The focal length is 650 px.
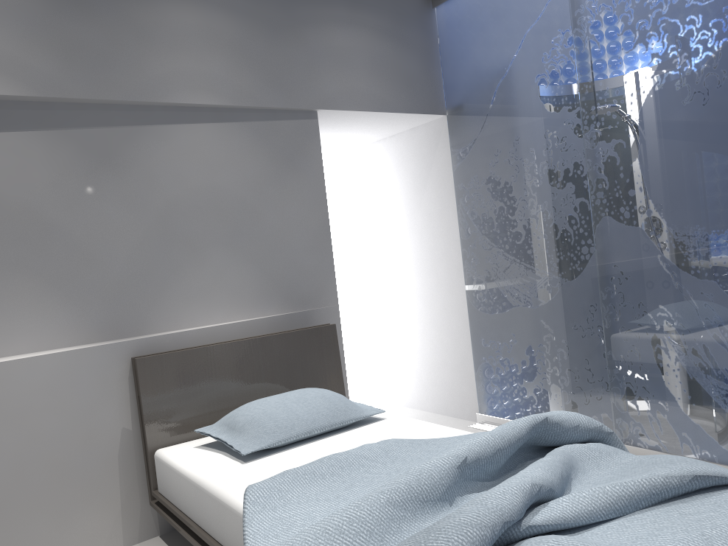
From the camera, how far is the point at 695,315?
9.59ft

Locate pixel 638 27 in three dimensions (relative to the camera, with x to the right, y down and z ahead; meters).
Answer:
(1.26, -1.12, 3.00)

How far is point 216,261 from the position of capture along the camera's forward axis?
331cm

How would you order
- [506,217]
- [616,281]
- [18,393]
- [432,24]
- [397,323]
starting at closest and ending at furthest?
[18,393]
[616,281]
[506,217]
[432,24]
[397,323]

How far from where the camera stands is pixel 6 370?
2602mm

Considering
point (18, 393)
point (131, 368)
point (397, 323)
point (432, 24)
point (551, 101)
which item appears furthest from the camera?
point (397, 323)

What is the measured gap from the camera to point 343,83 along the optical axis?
3.74 metres

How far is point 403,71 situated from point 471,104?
0.46 meters

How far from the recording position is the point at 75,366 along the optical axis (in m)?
2.77

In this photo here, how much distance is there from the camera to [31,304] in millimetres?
2836

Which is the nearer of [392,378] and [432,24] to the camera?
[432,24]

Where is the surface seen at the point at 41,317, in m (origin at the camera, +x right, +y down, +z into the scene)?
(-1.41, 0.19, 2.85)

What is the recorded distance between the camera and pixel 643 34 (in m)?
2.98

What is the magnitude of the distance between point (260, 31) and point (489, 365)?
237 centimetres

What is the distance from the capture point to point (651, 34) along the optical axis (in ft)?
9.67

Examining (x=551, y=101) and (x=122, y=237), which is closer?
(x=122, y=237)

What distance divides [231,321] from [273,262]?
391 mm

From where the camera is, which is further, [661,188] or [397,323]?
[397,323]

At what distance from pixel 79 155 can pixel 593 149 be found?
2462 millimetres

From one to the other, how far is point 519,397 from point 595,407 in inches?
21.1

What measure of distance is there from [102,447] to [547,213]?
251 cm

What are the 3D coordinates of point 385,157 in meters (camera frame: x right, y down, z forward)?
(0.15, -0.85, 4.79)

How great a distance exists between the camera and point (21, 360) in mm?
2639
